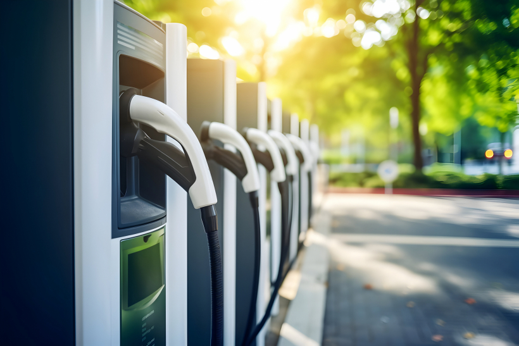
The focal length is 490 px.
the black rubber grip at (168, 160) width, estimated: 5.4 cm
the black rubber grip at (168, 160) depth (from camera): 97.6 cm
